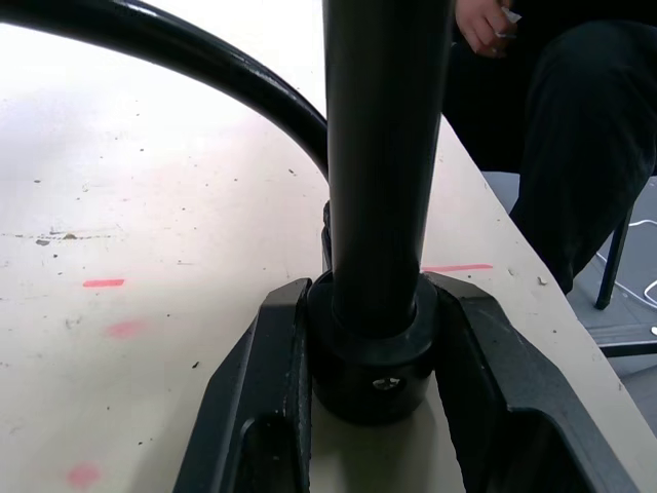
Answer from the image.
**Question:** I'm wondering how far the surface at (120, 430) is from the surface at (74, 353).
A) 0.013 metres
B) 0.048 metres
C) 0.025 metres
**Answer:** C) 0.025 metres

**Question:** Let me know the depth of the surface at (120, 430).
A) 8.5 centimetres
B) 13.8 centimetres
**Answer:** A) 8.5 centimetres

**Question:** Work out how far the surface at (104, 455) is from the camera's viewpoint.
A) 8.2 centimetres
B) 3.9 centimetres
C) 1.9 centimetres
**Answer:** A) 8.2 centimetres

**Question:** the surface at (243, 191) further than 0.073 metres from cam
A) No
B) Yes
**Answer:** B) Yes

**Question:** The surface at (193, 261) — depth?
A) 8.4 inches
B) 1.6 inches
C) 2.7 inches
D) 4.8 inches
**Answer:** D) 4.8 inches

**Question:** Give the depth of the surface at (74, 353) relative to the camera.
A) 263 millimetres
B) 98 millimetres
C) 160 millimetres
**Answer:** B) 98 millimetres

